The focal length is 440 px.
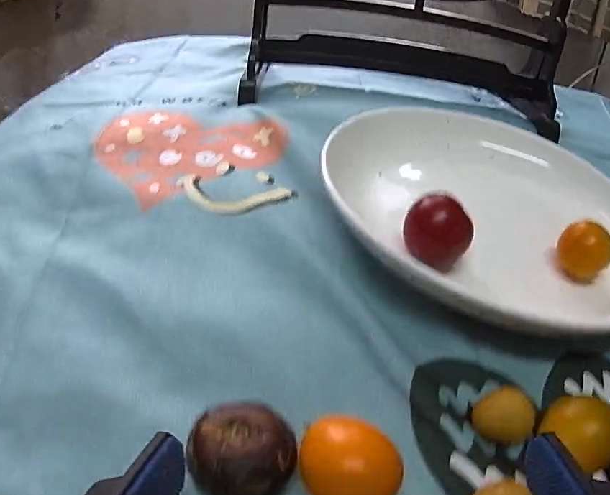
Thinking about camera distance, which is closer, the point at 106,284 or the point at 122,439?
the point at 122,439

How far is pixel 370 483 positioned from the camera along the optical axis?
0.133 m

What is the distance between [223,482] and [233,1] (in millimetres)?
1108

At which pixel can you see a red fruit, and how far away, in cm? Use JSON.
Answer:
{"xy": [438, 231], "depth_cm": 22.3}

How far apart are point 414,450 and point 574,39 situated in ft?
3.974

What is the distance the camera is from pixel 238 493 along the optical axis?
13.4 centimetres

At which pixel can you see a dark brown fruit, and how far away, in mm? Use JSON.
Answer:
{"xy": [242, 454], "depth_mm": 141}

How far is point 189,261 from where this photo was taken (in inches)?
9.47

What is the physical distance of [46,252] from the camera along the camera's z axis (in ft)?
0.778

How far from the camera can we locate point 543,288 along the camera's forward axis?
0.240m

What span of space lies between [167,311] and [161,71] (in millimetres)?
403

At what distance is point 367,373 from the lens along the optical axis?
0.629 feet

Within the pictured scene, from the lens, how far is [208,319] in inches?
8.26

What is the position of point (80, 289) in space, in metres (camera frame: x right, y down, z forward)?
(-0.122, 0.019, 0.217)

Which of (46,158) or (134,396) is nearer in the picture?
(134,396)

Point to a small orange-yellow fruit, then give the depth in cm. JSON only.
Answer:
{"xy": [585, 249], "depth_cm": 23.5}

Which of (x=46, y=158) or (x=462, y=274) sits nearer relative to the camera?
(x=462, y=274)

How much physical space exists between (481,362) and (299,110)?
290 mm

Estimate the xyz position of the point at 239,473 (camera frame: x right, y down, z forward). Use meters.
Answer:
(-0.024, 0.076, 0.136)

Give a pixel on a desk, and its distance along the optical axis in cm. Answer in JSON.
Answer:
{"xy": [80, 316], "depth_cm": 20.4}

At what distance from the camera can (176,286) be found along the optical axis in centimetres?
22.5

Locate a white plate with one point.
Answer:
(505,305)
